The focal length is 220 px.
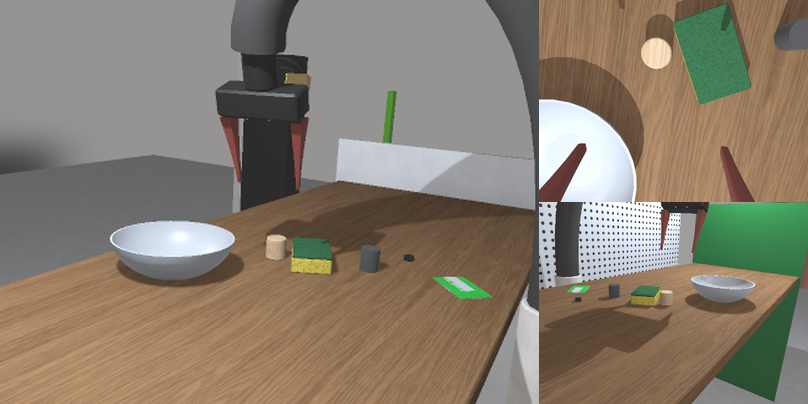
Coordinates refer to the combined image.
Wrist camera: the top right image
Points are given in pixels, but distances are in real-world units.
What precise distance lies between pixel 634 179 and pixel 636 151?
56 mm

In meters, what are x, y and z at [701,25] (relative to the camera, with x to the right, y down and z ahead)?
(0.031, -0.083, 0.241)

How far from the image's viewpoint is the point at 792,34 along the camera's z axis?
235 millimetres

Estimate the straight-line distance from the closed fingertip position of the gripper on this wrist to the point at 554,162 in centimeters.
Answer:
21.6

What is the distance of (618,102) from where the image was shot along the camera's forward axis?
28.9 centimetres

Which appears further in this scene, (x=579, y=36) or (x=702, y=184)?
(x=702, y=184)

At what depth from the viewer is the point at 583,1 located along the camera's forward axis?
0.27 m

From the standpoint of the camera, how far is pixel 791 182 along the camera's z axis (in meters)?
0.31

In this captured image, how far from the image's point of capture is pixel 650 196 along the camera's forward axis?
0.31 m

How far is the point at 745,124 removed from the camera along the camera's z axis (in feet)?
0.96

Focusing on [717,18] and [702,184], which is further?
[702,184]

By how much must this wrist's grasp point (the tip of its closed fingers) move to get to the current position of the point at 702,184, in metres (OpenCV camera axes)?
(0.056, 0.084, 0.155)

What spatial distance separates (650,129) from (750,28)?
7.06 inches

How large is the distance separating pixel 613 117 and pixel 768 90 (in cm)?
20.4

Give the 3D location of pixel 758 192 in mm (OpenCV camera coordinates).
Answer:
(120, 129, 310)

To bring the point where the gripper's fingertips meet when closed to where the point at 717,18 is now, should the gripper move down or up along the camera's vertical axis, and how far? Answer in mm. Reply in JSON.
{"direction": "up", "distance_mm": 122}

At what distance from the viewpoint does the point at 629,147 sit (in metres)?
0.30

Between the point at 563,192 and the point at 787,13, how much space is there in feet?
0.96

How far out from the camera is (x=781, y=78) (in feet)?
0.92

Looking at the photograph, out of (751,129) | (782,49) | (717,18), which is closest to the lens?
(717,18)

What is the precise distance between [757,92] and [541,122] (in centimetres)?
27.8

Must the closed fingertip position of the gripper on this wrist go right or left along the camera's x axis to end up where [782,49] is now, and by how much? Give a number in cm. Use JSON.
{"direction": "right", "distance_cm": 14.8}

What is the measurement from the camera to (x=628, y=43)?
0.903ft

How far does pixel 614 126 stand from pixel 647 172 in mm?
78

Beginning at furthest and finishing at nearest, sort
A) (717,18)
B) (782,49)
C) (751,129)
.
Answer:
(751,129), (782,49), (717,18)

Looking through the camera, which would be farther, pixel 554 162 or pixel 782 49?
pixel 554 162

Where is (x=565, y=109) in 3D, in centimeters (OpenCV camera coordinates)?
(-13.0, 1.0, 26.5)
